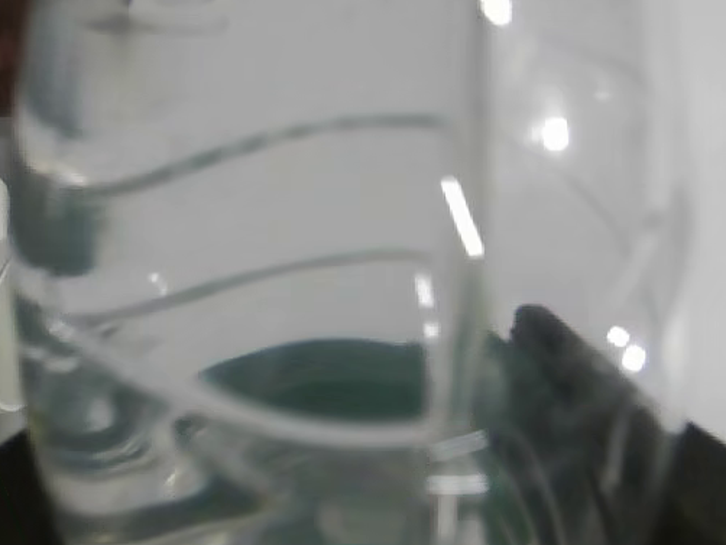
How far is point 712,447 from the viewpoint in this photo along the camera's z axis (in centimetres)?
7.9

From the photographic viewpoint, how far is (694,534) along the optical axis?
2.48 inches

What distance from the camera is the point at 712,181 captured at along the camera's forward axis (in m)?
0.418

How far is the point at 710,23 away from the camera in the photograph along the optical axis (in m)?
0.411
